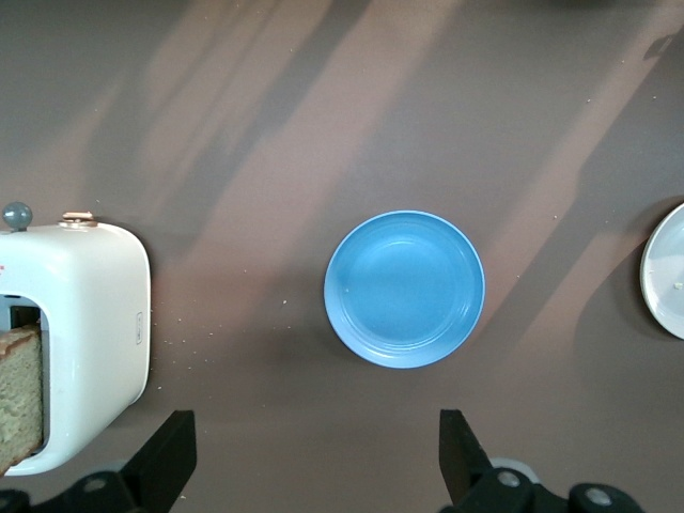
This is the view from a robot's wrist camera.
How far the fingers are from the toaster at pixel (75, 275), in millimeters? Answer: approximately 307 millimeters
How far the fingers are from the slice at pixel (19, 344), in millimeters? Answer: approximately 319 millimeters
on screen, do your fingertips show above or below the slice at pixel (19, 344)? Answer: below
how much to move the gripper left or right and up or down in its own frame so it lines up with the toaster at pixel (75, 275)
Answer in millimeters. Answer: left: 229 millimeters / up: 32 millimeters
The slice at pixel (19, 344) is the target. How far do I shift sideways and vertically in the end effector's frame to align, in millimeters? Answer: left: 264 millimeters / down: 24 millimeters
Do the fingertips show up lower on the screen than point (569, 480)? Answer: no
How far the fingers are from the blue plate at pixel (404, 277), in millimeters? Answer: approximately 377 millimeters
